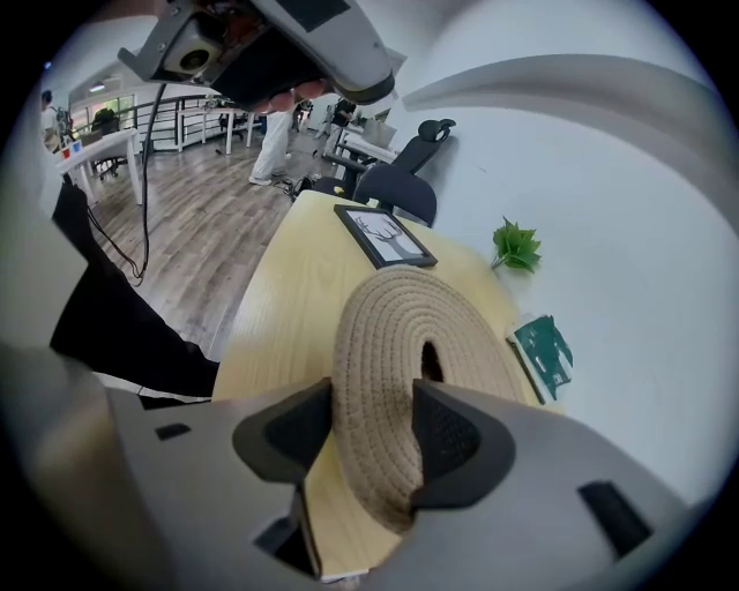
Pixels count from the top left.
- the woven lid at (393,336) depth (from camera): 5 inches
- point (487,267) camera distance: 21 inches
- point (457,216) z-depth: 29 inches
